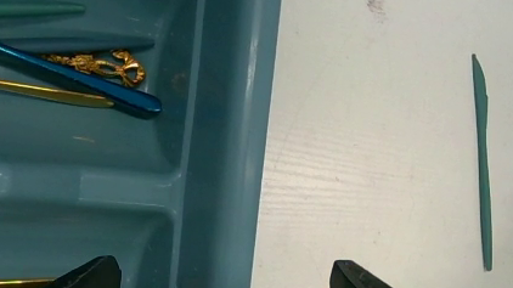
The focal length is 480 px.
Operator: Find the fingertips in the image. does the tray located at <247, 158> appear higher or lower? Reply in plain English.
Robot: In the image, the tray located at <247, 158> appears higher than the fingertips.
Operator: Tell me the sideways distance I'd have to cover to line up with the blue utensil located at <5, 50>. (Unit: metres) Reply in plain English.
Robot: Measured sideways from the fingers, the position of the blue utensil located at <5, 50> is 0.110 metres left.
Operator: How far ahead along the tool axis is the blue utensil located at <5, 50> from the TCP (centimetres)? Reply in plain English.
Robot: Counting only the direction the gripper points, the blue utensil located at <5, 50> is ahead of the jaw tips by 12.4 centimetres.
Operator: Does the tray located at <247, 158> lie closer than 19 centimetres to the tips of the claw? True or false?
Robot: True.
